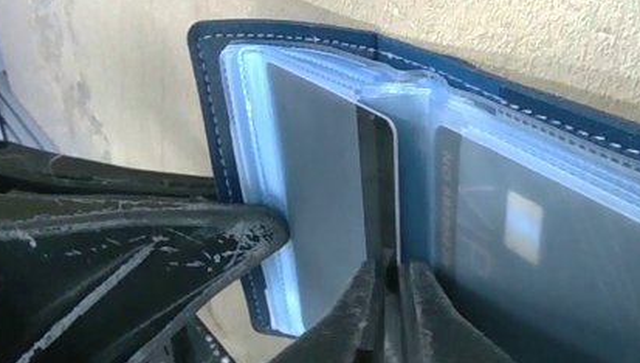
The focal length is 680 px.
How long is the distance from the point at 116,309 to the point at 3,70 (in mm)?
499

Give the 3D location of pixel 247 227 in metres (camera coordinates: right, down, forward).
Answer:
(-0.019, 0.013, 0.186)

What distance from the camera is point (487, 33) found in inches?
4.81

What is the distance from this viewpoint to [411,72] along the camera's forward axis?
0.14 metres

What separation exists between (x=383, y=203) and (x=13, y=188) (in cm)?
10.0

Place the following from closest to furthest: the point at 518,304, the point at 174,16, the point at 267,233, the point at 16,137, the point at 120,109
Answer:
1. the point at 518,304
2. the point at 267,233
3. the point at 174,16
4. the point at 120,109
5. the point at 16,137

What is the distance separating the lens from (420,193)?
13.5 centimetres

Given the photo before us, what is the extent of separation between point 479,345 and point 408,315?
0.63 inches

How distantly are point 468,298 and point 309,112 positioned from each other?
56mm

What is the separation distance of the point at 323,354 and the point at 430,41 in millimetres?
73

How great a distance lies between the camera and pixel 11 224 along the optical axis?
0.17 metres

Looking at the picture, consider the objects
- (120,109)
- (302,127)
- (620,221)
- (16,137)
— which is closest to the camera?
(620,221)

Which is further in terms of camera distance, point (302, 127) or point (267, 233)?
point (267, 233)

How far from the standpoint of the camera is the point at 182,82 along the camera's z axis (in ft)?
0.84

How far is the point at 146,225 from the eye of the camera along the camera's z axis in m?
0.18

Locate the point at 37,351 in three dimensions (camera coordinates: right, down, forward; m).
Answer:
(-0.076, 0.046, 0.190)

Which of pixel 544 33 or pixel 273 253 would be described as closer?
pixel 544 33

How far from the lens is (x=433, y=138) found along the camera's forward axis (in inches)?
5.03

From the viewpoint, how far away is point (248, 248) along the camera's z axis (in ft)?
0.62

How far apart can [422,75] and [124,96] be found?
8.59 inches

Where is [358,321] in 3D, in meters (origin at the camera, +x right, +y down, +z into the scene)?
(0.006, 0.022, 0.103)

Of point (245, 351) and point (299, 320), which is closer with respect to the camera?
point (299, 320)

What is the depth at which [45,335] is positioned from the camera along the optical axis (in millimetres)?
189
